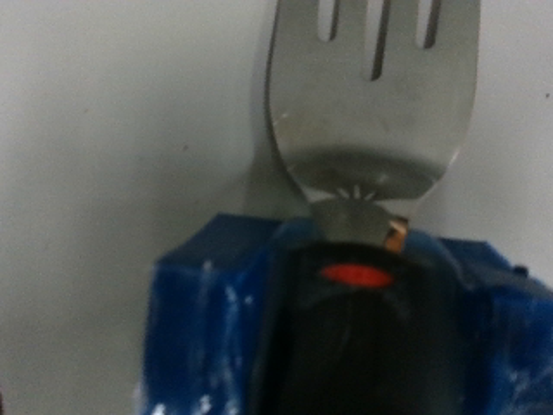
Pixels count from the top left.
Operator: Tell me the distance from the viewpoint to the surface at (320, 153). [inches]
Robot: 4
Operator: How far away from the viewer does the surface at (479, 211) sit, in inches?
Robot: 4
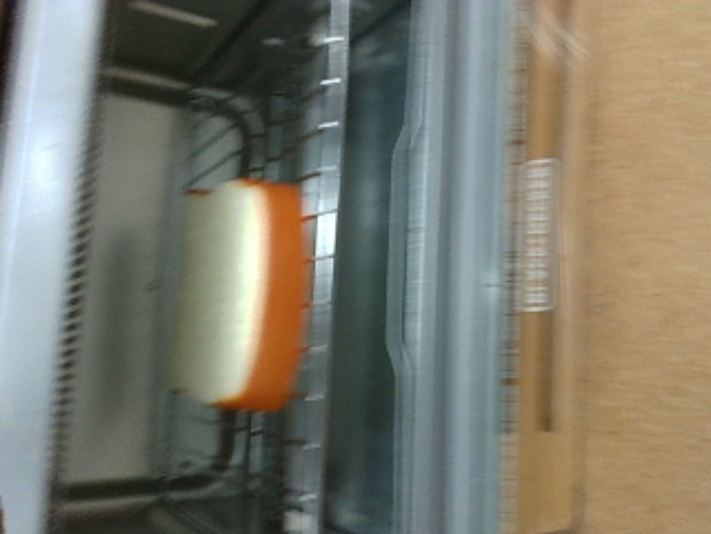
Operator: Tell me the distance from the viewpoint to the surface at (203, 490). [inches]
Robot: 18
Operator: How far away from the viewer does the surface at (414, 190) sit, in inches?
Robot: 12
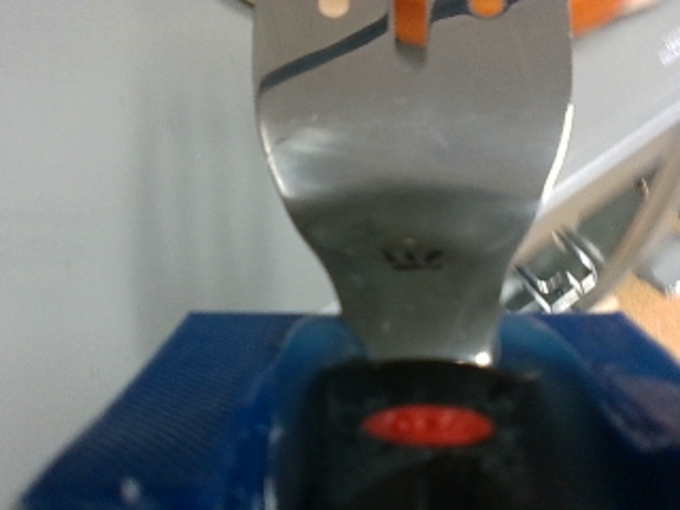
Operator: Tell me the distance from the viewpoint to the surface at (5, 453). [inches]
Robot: 7
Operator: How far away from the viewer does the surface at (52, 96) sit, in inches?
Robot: 9
